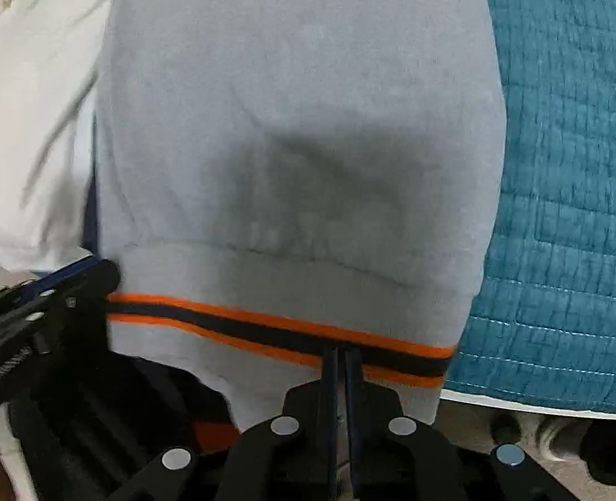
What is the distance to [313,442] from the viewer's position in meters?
0.074

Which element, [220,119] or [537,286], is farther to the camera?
[220,119]

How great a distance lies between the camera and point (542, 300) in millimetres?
119

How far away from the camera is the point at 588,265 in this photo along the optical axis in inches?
4.35

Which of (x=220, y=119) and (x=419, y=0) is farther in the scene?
(x=220, y=119)

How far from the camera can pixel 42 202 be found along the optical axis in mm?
248

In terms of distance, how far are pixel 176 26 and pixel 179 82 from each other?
0.124 feet

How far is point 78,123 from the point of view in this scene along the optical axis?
9.84 inches

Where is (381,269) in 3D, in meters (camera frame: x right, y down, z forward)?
(0.029, 0.007, 0.134)

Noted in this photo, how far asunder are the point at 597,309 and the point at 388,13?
15.3 centimetres

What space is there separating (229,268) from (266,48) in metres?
0.103

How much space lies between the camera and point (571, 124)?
114 mm

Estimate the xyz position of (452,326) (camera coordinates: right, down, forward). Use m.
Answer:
(0.056, 0.029, 0.124)

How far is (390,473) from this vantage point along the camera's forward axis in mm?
64

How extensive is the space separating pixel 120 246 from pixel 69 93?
20.6cm

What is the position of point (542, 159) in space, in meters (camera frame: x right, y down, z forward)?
(0.099, -0.041, 0.121)

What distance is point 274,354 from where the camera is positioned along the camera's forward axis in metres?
0.148

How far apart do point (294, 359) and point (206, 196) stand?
86 mm

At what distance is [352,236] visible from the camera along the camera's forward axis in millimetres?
139

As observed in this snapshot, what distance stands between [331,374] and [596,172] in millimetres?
139

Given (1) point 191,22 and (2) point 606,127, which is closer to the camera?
(2) point 606,127
